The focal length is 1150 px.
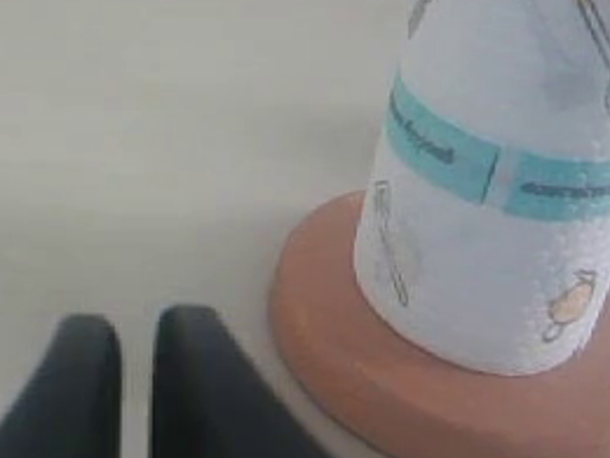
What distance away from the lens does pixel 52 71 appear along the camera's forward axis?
516 mm

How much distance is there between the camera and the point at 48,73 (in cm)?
51.4

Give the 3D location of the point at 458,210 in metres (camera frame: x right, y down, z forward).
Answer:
(0.043, -0.006, 0.336)

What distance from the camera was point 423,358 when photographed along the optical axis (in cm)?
37.5

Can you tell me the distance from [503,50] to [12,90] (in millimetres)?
264

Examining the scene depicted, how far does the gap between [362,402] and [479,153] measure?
0.315 ft

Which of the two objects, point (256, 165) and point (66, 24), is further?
point (66, 24)

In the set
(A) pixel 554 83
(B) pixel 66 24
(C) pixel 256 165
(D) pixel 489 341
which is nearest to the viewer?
(A) pixel 554 83

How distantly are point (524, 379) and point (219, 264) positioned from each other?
0.375ft

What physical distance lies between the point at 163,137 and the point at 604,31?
238 millimetres

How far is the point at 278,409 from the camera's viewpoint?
97 millimetres

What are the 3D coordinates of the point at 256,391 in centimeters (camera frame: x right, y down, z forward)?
(-0.4, 1.4, 9.9)

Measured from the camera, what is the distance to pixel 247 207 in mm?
458

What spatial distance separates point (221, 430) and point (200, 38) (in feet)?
1.607

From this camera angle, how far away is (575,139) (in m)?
0.312

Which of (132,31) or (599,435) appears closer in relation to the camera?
(599,435)

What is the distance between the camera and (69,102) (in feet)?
1.630

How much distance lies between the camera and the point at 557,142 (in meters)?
0.313

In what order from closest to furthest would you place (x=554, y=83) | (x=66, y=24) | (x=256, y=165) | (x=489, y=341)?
(x=554, y=83), (x=489, y=341), (x=256, y=165), (x=66, y=24)

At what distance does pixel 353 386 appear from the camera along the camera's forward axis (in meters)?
0.376

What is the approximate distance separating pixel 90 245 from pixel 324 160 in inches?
4.75

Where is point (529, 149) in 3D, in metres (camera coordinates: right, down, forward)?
(0.058, -0.021, 0.316)
